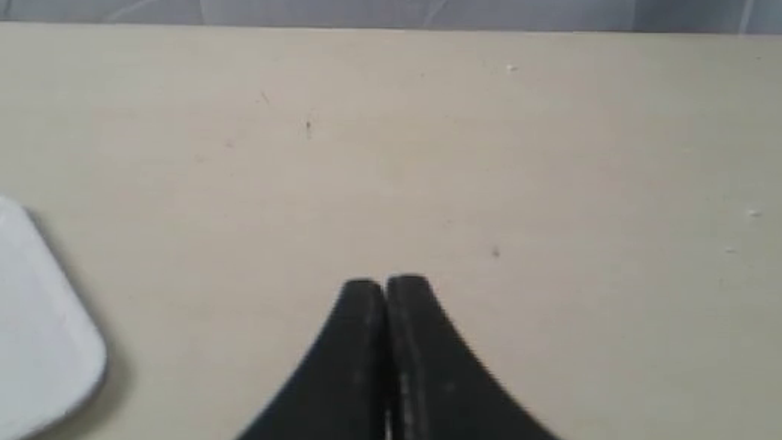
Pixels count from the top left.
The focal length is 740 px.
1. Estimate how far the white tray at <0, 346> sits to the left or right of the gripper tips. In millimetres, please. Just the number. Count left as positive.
177
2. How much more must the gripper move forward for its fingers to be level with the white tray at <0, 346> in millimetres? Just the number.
197
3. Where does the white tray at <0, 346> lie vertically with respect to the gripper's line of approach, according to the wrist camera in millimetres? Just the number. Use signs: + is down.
143
